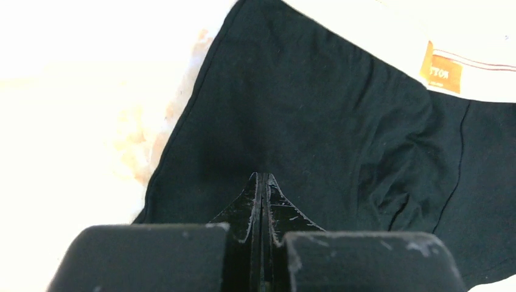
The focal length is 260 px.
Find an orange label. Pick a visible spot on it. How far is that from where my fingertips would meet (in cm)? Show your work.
Where the fingertips would meet: at (262, 180), depth ≈ 14.9 cm
Orange label: at (445, 72), depth ≈ 19.8 cm
Forward = object depth − fingertip depth = 19.8 − 14.9 = 4.9 cm
Right of the fingertips ≈ 13.9 cm
Down from the fingertips ≈ -7.5 cm
Total distance = √(forward² + right² + down²) = √(4.9² + 13.9² + (-7.5)²) = 16.5 cm
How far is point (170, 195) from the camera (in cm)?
14.6
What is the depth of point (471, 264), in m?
0.240
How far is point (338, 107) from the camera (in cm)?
17.3
